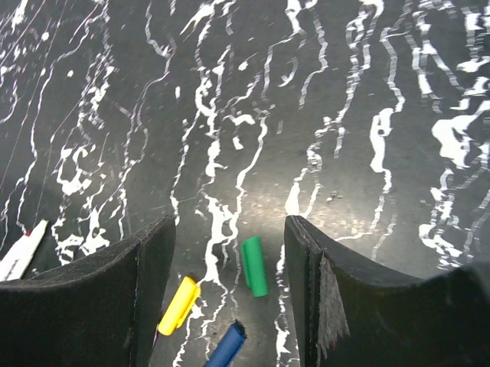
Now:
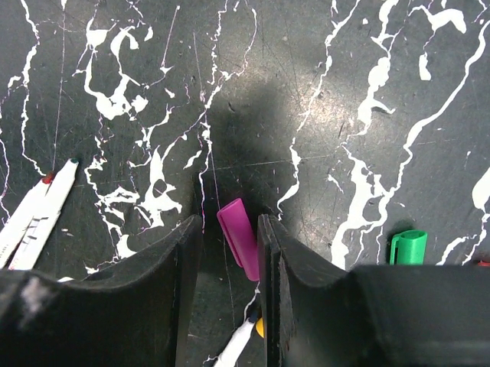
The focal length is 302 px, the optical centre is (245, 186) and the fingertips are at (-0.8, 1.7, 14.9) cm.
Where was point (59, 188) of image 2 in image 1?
[33, 239]
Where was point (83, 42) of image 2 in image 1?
[58, 157]
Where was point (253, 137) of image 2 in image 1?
[149, 193]
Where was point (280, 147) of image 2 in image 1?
[165, 197]
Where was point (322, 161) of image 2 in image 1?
[190, 202]
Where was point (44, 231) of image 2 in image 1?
[21, 268]
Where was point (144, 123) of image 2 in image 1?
[88, 194]
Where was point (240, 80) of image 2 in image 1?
[140, 163]
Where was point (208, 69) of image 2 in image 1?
[123, 161]
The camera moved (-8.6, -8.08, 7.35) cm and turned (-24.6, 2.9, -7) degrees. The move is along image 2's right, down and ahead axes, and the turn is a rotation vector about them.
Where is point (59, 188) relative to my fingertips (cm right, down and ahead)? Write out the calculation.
Match in image 1: (33, 239)
Lens distortion: small
Corrected for the turn = (33, 239) rotated by (24.6, -2.9, 7) degrees = (4, 77)
Parallax in y = 77 - 188 = -111 px
Pixels from centre = 77 - 186 = -109 px
Depth = (focal length * move down - pixels from centre * move ahead) / parallax = (302 * (-8.08) - (-109) * 7.35) / (-111) = (-2440.16 - (-801.15)) / (-111) = -1639.01 / (-111) = 14.8 cm
Right of the camera = (x - centre x) * depth / focal length = (59 - 245) * 14.8 / 302 = -9.1 cm
Down from the camera = (y - centre y) * depth / focal length = (188 - 186) * 14.8 / 302 = 0.1 cm
Offset = (right, down, depth) - fingertips = (-9.1, 0.1, 14.8) - (-0.8, 1.7, 14.9) = (-8.3, -1.6, -0.1) cm
Between the fingers? no
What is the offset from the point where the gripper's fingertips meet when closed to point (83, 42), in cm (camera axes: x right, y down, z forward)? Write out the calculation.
Match in image 1: (58, 157)
Lens distortion: small
Corrected for the turn = (58, 157) rotated by (24.6, -2.9, 7) degrees = (16, -24)
Parallax in x = 16 - 83 = -67 px
Pixels from centre = 16 - 245 = -229 px
Depth = (focal length * move right - pixels from centre * move ahead) / parallax = (302 * (-8.6) - (-229) * 7.35) / (-67) = (-2597.2 - (-1683.15)) / (-67) = -914.05 / (-67) = 13.6 cm
Right of the camera ~ -7.4 cm
Down from the camera ~ -6.6 cm
Offset = (right, down, depth) - fingertips = (-7.4, -6.6, 13.6) - (-0.8, 1.7, 14.9) = (-6.6, -8.3, -1.3) cm
Between the fingers? no
